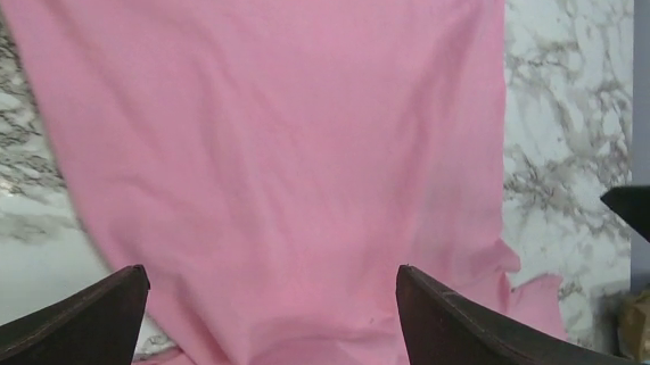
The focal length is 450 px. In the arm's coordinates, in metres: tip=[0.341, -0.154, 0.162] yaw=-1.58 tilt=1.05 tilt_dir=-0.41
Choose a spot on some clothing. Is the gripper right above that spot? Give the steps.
Clothing: pixel (271, 113)
Spot straight below the gripper: (147, 262)
Offset right in the image ~ 0.084 m
Offset up in the image ~ 0.103 m
Image right, in the arm's axes = (cos(yaw), sin(yaw)) = (cos(-1.58), sin(-1.58)) = (-0.009, -1.000)
Image up, in the arm's axes = (-sin(yaw), cos(yaw)) = (1.000, -0.009)
Move = offset right * image right + offset up * image up = 0.084 * (-0.009, -1.000) + 0.103 * (1.000, -0.009) = (0.102, -0.085) m
New position = tip + move = (0.341, -0.154) + (0.102, -0.085) = (0.443, -0.239) m
Distance to move = sqrt(0.102**2 + (-0.085)**2) = 0.133 m
Lined up (within 0.02 m)? 0.133 >= 0.02, so no
